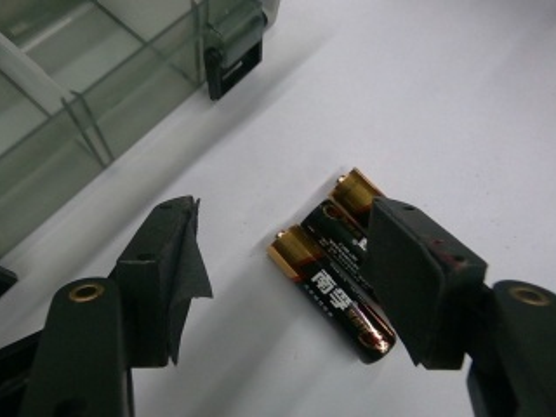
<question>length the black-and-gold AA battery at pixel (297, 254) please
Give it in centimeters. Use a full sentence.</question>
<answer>The longest visible dimension of the black-and-gold AA battery at pixel (297, 254) is 4.8 centimeters.</answer>
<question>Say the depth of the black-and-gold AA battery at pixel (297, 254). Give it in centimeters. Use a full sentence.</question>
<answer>In this image, the depth of the black-and-gold AA battery at pixel (297, 254) is roughly 12.1 centimeters.</answer>
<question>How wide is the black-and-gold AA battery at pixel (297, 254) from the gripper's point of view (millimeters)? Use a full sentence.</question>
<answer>Width-wise, the black-and-gold AA battery at pixel (297, 254) comes in at 12 millimeters.</answer>
